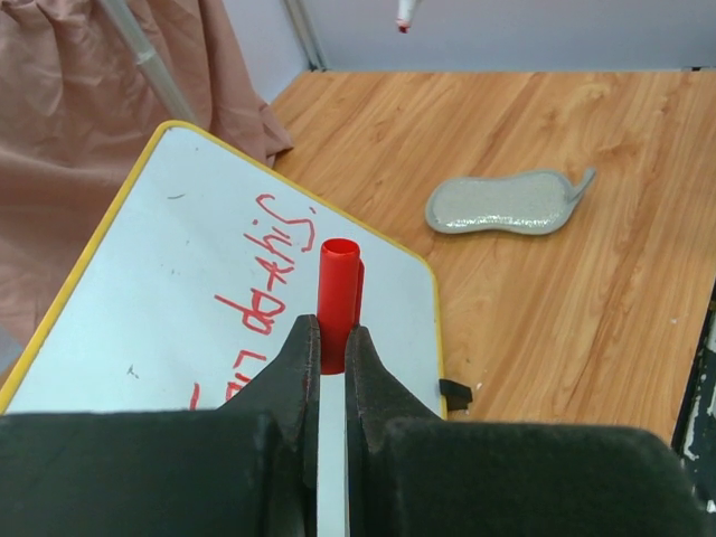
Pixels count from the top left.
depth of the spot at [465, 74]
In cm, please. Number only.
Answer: 74.6
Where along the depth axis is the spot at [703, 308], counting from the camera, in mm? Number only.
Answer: 400
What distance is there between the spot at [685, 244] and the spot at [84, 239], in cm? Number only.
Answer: 56.4
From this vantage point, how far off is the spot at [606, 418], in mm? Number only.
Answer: 366
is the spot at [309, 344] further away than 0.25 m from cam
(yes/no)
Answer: No
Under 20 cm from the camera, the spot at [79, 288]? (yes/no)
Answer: No
